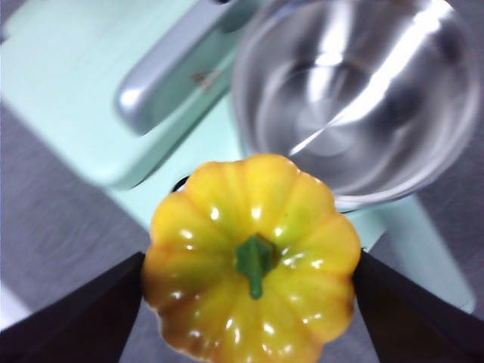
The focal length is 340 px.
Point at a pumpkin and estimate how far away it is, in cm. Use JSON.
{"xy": [252, 256], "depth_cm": 9.1}
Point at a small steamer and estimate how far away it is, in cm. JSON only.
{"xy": [356, 91], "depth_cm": 28.3}
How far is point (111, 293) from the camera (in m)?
0.10
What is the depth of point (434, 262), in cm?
21.5
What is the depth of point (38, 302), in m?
0.34
